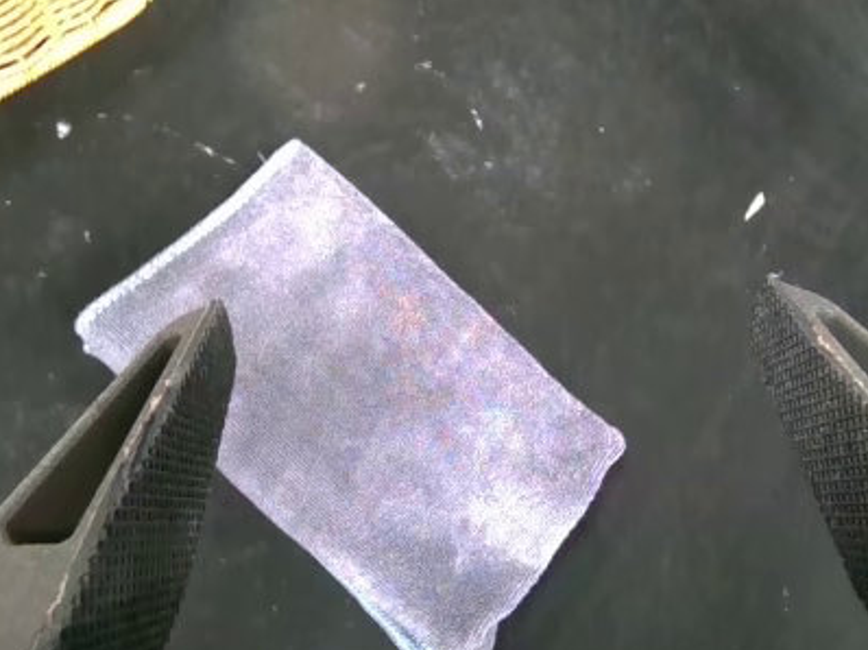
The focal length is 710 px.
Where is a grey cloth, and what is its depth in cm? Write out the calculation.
Pixel: (417, 452)
Edge pixels: (186, 233), (541, 572)
Apparent size = √((541 − 186)² + (572 − 233)²) = 491 px
Actual size ≈ 18.0 cm
Depth = focal length × actual size ÷ apparent size = 710 × 18.0 ÷ 491 = 26.0 cm
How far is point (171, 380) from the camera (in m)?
0.097
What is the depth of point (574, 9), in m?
0.369
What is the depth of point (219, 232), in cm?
26.8
